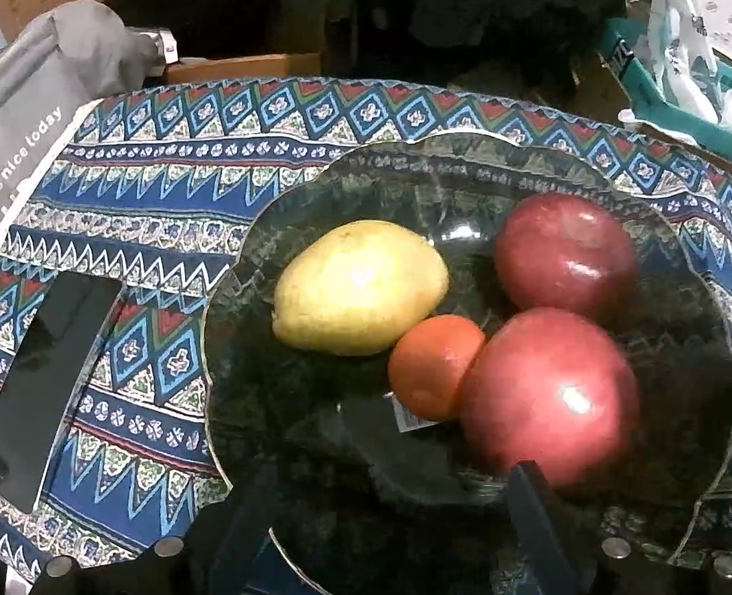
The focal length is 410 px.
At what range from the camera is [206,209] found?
0.262 metres

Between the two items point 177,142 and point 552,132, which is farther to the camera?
point 177,142

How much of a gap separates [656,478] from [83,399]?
306mm

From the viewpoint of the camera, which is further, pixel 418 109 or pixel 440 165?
pixel 418 109

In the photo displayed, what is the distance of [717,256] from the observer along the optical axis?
0.644 ft

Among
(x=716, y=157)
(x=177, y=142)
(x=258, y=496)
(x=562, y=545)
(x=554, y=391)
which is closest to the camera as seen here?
(x=562, y=545)

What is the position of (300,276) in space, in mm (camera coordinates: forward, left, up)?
(169, 27, 9)

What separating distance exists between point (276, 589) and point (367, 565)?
0.043 meters

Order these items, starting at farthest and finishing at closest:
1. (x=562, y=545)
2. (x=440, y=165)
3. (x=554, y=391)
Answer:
(x=440, y=165), (x=554, y=391), (x=562, y=545)

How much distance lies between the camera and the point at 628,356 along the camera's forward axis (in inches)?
7.36

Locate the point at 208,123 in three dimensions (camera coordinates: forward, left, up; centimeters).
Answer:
(29.9, 13.0, 14.7)

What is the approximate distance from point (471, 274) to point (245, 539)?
17.8 centimetres

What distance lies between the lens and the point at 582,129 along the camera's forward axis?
0.884 feet

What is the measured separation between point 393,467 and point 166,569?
0.128 metres

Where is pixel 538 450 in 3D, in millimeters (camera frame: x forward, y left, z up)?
(122, -58, -50)

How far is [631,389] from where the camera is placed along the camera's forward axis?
0.411 feet

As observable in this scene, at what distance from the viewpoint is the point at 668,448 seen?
13.7cm

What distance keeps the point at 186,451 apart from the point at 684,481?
0.764 ft

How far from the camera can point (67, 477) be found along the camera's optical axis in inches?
6.71

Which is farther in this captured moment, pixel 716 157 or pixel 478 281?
pixel 716 157

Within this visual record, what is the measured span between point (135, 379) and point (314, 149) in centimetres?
19.2

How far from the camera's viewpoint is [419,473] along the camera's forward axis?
0.172 metres

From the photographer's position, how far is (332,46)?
635 mm
